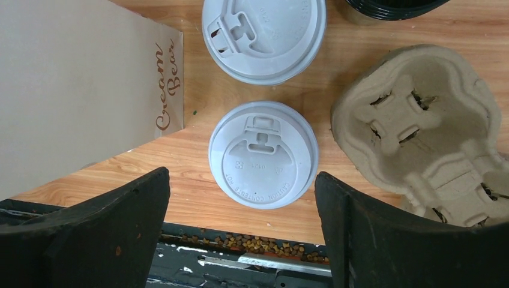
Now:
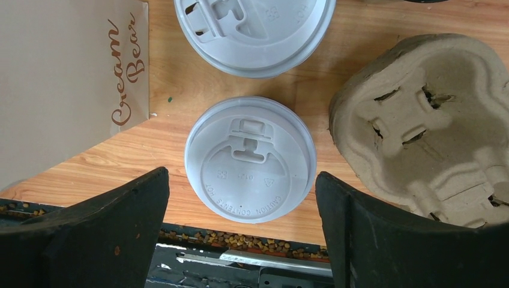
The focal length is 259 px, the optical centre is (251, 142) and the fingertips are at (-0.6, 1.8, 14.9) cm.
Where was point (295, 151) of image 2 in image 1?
[299, 141]
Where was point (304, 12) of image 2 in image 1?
[300, 31]
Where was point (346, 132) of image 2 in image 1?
[344, 130]
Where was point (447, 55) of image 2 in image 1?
[424, 61]
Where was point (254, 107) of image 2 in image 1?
[265, 108]
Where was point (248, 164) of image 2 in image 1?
[261, 155]
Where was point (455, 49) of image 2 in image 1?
[429, 56]
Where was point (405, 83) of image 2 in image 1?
[395, 88]
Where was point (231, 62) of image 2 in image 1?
[246, 72]
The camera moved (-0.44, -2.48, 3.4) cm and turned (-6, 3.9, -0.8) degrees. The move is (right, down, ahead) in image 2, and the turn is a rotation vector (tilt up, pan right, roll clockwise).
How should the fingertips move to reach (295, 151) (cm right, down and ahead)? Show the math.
In image 1: (299, 141)
Lens distortion: small
With the camera's turn undone = (299, 141) rotated by (6, -3.9, 0.8) degrees = (281, 114)
Shift in y = 114 - 151 = -37 px
Pixels from centre = 114 - 142 = -28 px
Depth = (focal length * move down - pixels from centre * move ahead) / shift = (259 * (-2.48) - (-28) * 3.4) / (-37) = (-642.32 - (-95.2)) / (-37) = -547.12 / (-37) = 14.8 cm
Right of the camera = (x - centre x) * depth / focal length = (295 - 251) * 14.8 / 259 = 2.5 cm
Down from the camera = (y - centre y) * depth / focal length = (151 - 142) * 14.8 / 259 = 0.5 cm
Offset = (right, down, depth) - fingertips = (2.5, 0.5, 14.8) - (-0.6, 1.8, 14.9) = (3.1, -1.3, -0.1) cm
Between the fingers? maybe
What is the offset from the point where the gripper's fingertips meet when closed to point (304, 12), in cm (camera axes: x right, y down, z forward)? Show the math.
In image 1: (300, 31)
Lens distortion: small
With the camera's turn undone = (300, 31) rotated by (6, -3.9, 0.8) degrees = (286, -1)
Shift in x = 286 - 304 = -18 px
Pixels from centre = 286 - 251 = 35 px
Depth = (focal length * move right - pixels from centre * move ahead) / shift = (259 * (-0.44) - 35 * 3.4) / (-18) = (-113.96 - 119) / (-18) = -232.96 / (-18) = 12.9 cm
Right of the camera = (x - centre x) * depth / focal length = (304 - 251) * 12.9 / 259 = 2.6 cm
Down from the camera = (y - centre y) * depth / focal length = (12 - 142) * 12.9 / 259 = -6.5 cm
Offset = (right, down, depth) - fingertips = (2.6, -6.5, 12.9) - (-0.6, 1.8, 14.9) = (3.2, -8.3, -2.0) cm
Between the fingers? no
